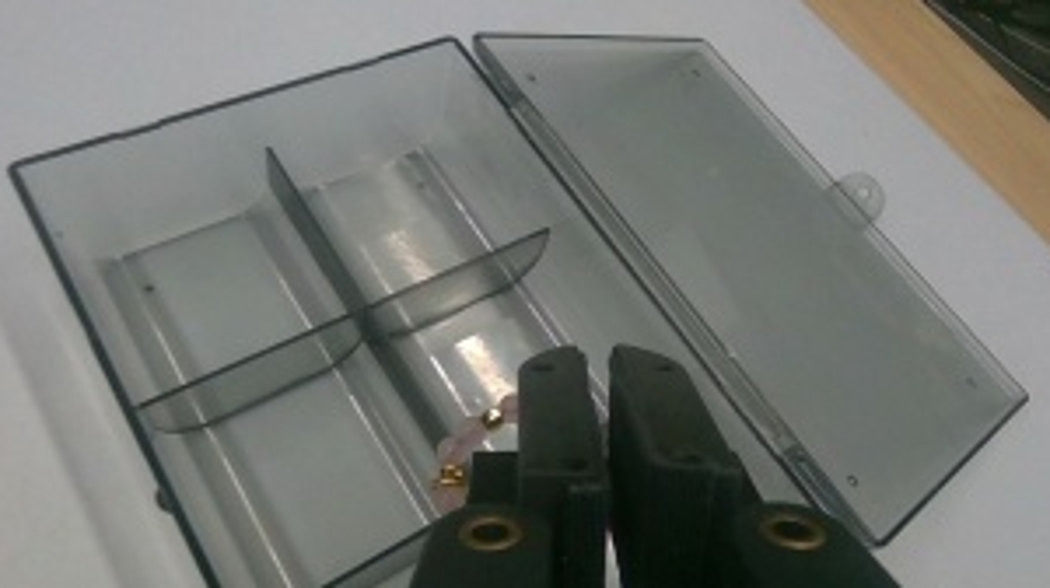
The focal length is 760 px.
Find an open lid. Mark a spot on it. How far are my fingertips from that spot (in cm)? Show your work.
Where the fingertips would meet: at (573, 404), depth ≈ 11.2 cm
Open lid: at (754, 257), depth ≈ 26.7 cm
Forward = object depth - fingertip depth = 26.7 - 11.2 = 15.5 cm
Right of the fingertips ≈ 7.5 cm
Down from the fingertips ≈ -4.3 cm
Total distance = √(forward² + right² + down²) = √(15.5² + 7.5² + (-4.3)²) = 17.7 cm
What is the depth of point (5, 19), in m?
0.25
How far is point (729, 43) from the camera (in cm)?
32.2
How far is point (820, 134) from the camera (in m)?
0.30
